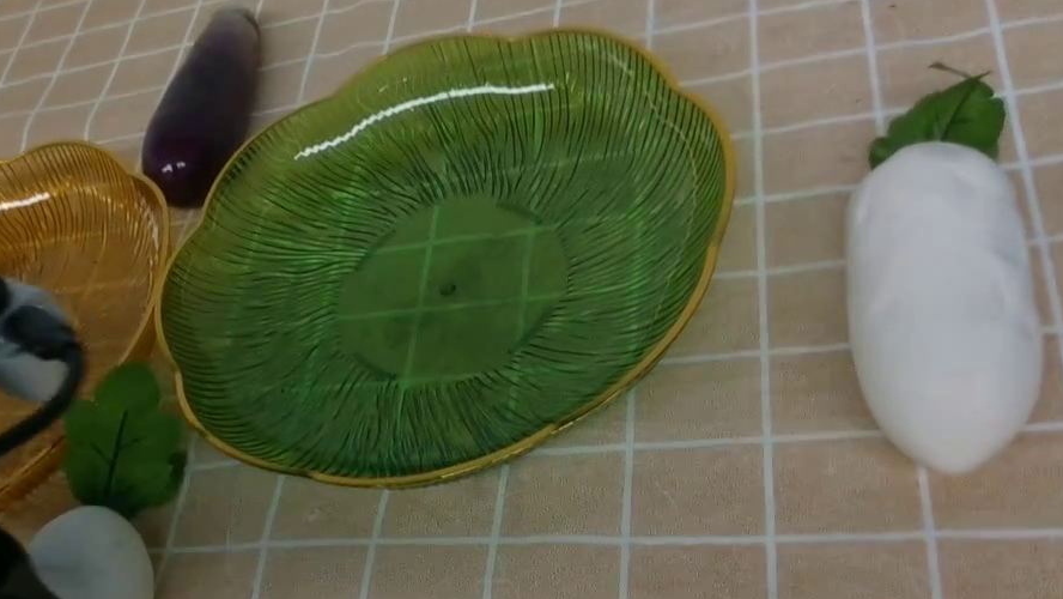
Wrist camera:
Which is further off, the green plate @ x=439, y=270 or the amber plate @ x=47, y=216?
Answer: the amber plate
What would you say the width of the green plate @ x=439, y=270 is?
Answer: 25cm
